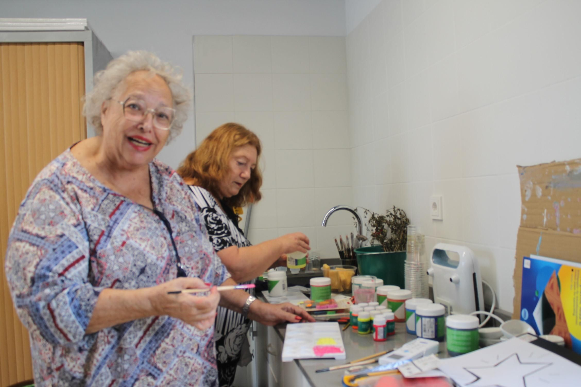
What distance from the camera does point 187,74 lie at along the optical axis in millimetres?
2740

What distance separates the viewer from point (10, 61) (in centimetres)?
216

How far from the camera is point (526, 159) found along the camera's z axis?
4.16ft

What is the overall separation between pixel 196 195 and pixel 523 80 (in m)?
1.06

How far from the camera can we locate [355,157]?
277 cm

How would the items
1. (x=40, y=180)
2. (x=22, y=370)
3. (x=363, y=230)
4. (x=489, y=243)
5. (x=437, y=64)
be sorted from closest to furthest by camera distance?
(x=40, y=180)
(x=489, y=243)
(x=437, y=64)
(x=22, y=370)
(x=363, y=230)

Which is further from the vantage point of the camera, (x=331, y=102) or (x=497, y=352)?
(x=331, y=102)

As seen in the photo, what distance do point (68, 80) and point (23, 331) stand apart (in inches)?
47.9

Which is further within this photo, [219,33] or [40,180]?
[219,33]

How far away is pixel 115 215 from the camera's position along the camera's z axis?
40.1 inches

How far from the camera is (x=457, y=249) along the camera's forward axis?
1397 millimetres

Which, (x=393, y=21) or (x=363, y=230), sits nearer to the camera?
(x=393, y=21)

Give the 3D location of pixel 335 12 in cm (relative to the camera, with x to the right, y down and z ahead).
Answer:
(29, -116, 288)

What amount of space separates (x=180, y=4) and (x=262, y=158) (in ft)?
3.62

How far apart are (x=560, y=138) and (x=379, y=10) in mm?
1425

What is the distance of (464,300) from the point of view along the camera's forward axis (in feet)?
4.47

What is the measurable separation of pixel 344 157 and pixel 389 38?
0.87 m

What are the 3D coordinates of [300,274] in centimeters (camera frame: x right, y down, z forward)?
(5, 39, 214)

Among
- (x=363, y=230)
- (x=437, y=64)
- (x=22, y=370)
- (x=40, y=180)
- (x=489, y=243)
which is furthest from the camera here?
(x=363, y=230)

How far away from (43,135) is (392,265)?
1.75 m

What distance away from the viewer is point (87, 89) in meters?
2.19

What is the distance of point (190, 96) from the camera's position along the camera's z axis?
4.11 ft

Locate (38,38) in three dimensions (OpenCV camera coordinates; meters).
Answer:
(-1.22, -0.75, 2.17)
